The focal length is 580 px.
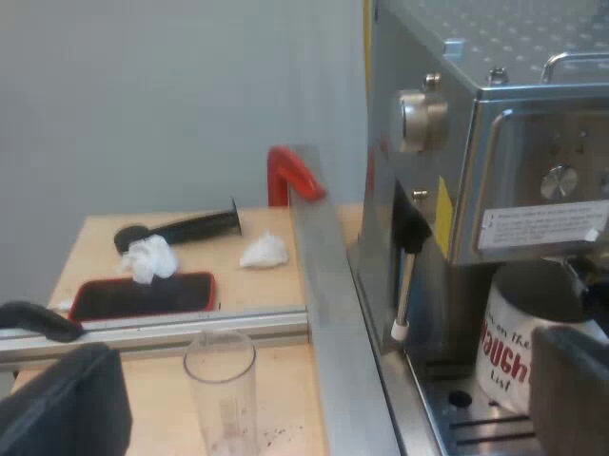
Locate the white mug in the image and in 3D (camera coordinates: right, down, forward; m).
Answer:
(514, 347), at (0.142, 0.074, 0.409)

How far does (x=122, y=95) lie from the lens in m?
0.878

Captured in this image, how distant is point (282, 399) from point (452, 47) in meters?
0.341

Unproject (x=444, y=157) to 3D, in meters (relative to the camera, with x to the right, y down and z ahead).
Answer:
(0.071, -0.046, 0.308)

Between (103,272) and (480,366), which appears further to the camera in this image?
(103,272)

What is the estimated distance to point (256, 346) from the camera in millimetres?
569

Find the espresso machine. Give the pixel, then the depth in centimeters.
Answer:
[496,142], 27.2 centimeters

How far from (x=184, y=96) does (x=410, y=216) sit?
1.939 ft

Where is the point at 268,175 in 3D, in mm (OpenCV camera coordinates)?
(-59, -91, 777)

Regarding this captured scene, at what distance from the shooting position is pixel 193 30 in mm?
846

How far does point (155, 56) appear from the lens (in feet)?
2.810

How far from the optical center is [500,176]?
28.3 cm

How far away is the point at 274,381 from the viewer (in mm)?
536

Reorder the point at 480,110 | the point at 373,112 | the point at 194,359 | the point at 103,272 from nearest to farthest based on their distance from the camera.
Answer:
the point at 480,110
the point at 194,359
the point at 373,112
the point at 103,272

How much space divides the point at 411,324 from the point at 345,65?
1.816 feet

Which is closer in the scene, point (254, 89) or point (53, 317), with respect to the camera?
point (53, 317)

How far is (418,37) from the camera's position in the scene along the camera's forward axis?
34.6cm

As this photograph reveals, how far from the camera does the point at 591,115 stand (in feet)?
0.883

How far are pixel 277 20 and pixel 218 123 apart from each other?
18.1 cm
